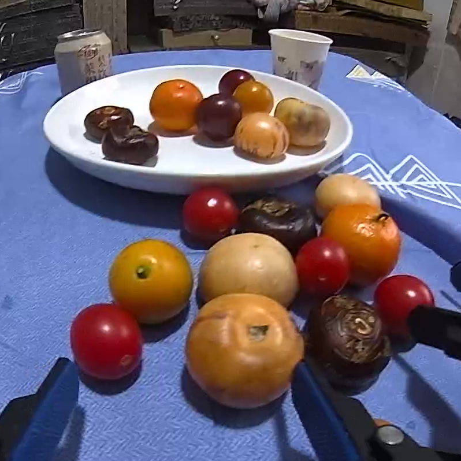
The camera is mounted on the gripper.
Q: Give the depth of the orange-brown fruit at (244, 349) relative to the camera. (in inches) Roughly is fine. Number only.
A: 5
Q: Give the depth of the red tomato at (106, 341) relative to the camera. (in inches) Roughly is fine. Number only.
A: 5
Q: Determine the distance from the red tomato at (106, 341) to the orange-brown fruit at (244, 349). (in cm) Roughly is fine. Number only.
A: 5
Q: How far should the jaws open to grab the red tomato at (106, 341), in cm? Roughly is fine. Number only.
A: 3
